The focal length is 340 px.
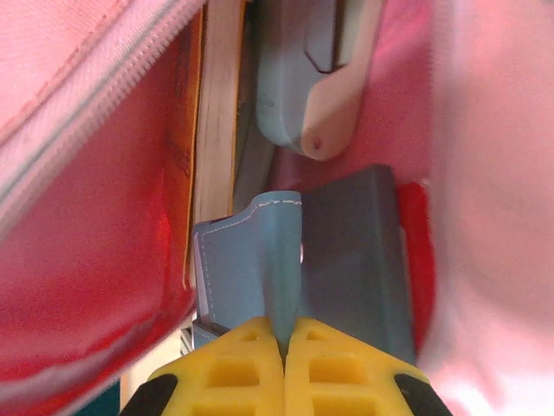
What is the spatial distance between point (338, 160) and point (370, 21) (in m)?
0.07

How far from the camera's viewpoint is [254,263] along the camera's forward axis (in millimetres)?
100

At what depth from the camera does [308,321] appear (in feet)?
0.28

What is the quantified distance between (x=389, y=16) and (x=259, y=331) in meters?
0.16

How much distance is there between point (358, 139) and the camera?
0.18m

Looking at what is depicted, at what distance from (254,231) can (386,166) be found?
0.08 meters

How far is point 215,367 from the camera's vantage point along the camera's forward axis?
0.07 m

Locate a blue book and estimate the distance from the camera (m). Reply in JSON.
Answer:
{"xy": [247, 260], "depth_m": 0.104}

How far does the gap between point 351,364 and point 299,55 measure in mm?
141

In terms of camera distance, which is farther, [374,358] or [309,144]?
[309,144]

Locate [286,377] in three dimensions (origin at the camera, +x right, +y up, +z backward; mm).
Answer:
(2, -30, -62)

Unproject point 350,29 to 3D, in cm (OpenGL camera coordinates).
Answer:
(3.6, 9.0, -16.8)

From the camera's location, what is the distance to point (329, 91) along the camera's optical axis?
173 millimetres

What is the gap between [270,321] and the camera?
0.09 meters

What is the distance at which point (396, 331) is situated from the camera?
13.9 centimetres

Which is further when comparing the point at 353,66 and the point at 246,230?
the point at 353,66

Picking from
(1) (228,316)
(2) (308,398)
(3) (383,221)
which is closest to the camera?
(2) (308,398)

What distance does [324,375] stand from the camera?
7.1cm
